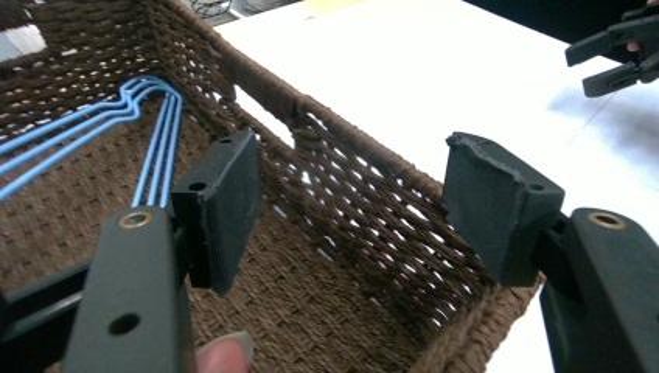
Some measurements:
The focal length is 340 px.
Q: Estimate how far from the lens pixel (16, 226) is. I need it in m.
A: 0.250
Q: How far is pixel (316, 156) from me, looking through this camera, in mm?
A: 213
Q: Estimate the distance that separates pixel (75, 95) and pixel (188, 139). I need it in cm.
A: 11.6
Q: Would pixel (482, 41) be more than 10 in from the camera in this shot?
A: Yes.
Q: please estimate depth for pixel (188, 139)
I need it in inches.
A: 12.7
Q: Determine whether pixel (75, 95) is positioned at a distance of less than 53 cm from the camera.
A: Yes.
